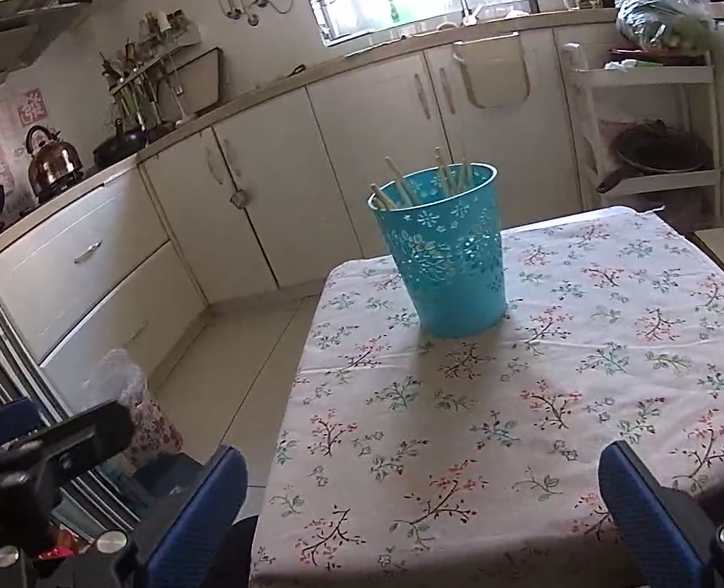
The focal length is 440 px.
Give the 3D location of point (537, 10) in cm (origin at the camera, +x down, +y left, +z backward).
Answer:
(-104.4, -58.2, -123.2)

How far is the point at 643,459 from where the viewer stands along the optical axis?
0.794ft

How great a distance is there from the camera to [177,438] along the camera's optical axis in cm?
113.4

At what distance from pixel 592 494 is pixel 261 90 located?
1.36 meters

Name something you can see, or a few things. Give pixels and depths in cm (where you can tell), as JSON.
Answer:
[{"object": "teal cup", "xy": [449, 251], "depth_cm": 39.7}, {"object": "floral tablecloth", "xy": [565, 393], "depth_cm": 32.9}, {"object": "kettle", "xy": [51, 161]}]

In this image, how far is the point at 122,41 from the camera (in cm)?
167.5

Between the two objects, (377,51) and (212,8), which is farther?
(212,8)

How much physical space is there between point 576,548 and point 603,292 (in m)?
0.30

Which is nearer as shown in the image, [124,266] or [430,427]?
[430,427]

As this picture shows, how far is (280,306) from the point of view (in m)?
1.67

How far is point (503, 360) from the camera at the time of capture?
0.40 m

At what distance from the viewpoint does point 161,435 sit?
106.8cm

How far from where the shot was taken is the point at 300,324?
1.50m

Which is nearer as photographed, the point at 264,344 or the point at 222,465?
the point at 222,465

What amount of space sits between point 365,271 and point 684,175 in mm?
834

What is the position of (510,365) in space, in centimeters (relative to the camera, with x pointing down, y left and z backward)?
(6.6, -13.9, -38.9)

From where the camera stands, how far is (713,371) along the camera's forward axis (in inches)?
10.68

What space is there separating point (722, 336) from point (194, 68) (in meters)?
2.08
